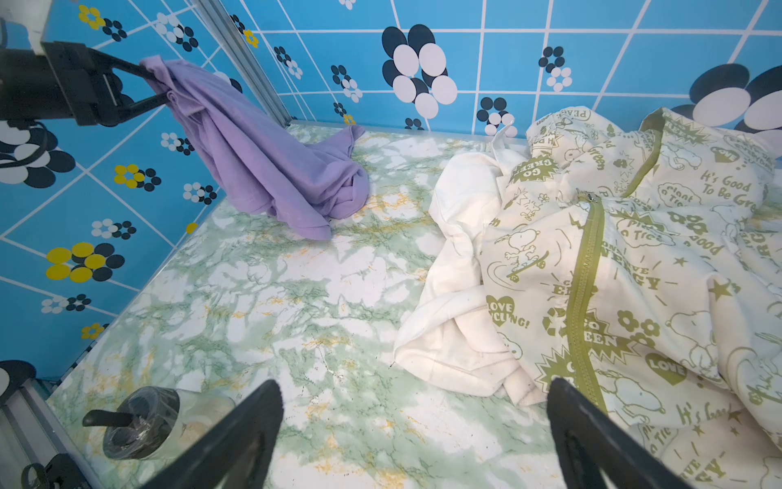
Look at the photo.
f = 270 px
Moving straight along its axis, the tool tip reaches the level of the cloth @ (286, 179) after 370 mm.
Lining my fingers up with the cloth @ (286, 179) takes a sideways move of 197 mm to the left.
